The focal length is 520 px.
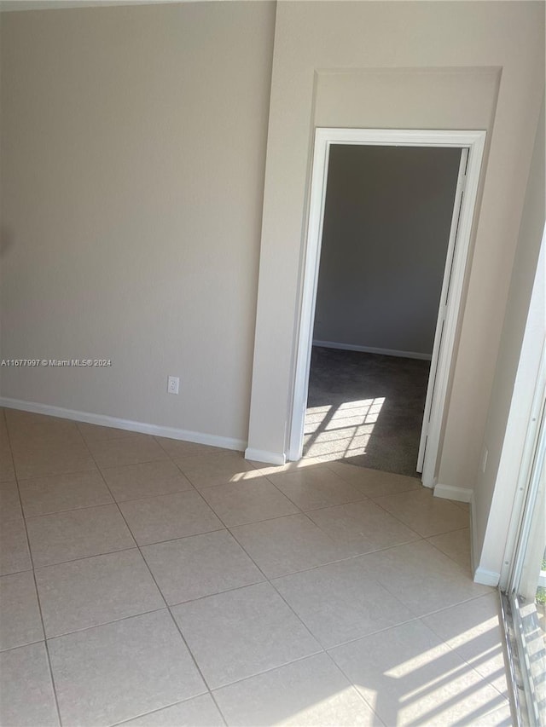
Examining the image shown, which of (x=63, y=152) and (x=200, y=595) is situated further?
(x=63, y=152)

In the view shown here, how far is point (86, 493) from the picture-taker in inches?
106

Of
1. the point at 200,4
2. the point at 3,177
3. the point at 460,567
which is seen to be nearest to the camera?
the point at 460,567

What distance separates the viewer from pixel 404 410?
4.38m

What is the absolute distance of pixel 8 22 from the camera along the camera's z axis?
325cm

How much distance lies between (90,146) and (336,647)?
121 inches

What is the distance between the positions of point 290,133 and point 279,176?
23 cm

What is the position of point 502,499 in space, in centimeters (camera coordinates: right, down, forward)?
(92, 55, 208)

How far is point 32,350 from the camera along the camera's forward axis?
12.0 feet

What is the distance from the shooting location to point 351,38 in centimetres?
263

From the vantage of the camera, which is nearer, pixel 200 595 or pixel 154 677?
pixel 154 677

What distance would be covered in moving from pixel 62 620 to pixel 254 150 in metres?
2.49

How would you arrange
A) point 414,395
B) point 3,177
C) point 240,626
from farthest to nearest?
point 414,395
point 3,177
point 240,626

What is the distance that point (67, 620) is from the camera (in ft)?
5.93

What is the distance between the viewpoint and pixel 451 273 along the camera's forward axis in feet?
9.31

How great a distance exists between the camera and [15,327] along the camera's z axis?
366cm

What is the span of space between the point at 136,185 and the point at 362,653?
2.80 metres

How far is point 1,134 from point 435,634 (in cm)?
376

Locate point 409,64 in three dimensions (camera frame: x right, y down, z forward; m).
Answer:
(0.68, -1.49, 2.58)

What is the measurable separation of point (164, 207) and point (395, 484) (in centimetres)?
217

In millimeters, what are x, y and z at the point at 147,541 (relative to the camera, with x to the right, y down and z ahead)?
(-560, 794, 2309)

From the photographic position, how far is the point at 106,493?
2713mm

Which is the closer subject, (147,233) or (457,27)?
(457,27)
